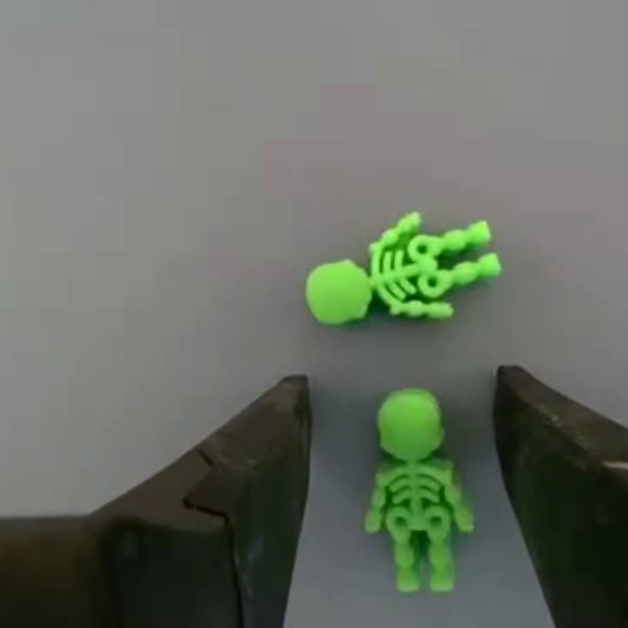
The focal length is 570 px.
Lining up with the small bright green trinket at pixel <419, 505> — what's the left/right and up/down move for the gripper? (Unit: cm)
Go 0.3cm to the right and 1.5cm down.
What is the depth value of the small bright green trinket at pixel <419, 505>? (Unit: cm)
Estimated at 10.5cm.
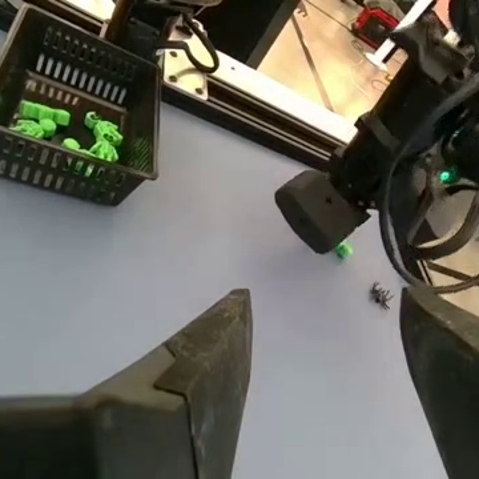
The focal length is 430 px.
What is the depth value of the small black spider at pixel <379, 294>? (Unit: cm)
Estimated at 46.4cm.
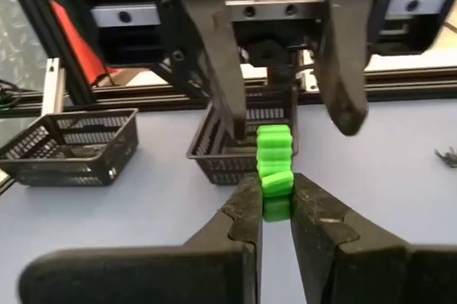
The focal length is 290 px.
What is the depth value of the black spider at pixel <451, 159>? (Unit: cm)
Estimated at 31.3cm.
